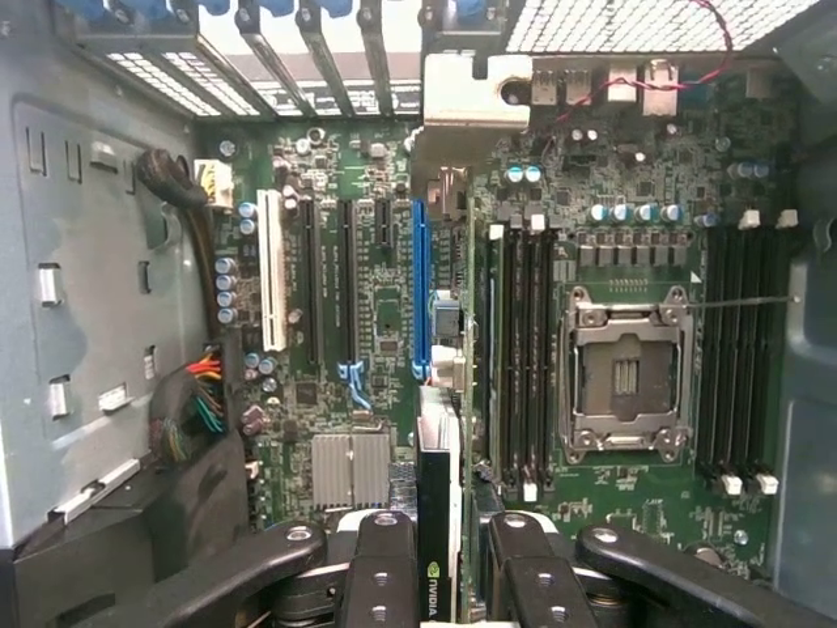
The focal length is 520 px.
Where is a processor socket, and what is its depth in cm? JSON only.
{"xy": [625, 353], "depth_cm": 29.0}
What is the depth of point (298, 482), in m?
0.299
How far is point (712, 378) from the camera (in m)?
0.291
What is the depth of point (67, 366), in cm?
17.7
